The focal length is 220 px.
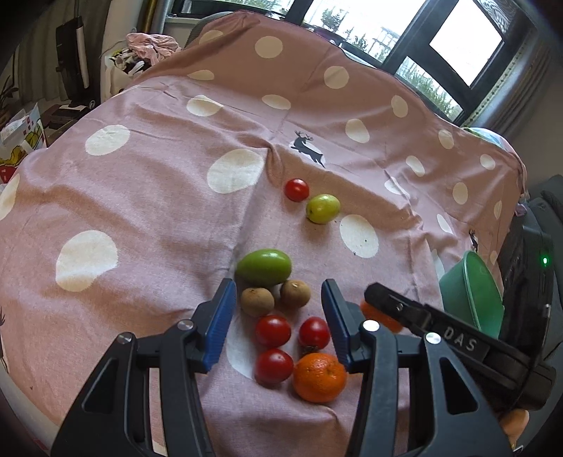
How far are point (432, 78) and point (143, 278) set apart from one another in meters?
1.547

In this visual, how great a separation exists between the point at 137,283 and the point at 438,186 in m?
0.683

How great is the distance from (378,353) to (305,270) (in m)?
0.157

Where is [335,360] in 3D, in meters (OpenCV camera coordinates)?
(0.040, 0.099, 0.138)

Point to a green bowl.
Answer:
(472, 299)

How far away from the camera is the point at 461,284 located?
206mm

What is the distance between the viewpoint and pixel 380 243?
0.288 m

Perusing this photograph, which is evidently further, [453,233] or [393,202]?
[453,233]

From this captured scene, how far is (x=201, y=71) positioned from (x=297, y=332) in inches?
22.39

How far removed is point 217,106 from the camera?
12.06 inches

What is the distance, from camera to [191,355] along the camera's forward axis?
0.208 ft

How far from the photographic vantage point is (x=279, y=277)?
175 millimetres

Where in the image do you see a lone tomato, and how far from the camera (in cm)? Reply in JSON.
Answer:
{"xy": [296, 190], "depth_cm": 25.7}

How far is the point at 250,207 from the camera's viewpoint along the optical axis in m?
0.207

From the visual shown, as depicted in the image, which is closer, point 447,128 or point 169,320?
point 169,320

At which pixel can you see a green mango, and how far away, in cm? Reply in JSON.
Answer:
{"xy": [264, 266], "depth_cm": 17.1}

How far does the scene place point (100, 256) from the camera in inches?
5.39

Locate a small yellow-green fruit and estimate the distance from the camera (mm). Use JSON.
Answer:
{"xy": [322, 208], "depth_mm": 241}

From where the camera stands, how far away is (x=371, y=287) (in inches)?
6.00

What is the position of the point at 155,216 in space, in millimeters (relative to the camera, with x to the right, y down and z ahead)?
(-122, -13, 182)

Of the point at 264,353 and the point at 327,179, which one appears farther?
the point at 327,179
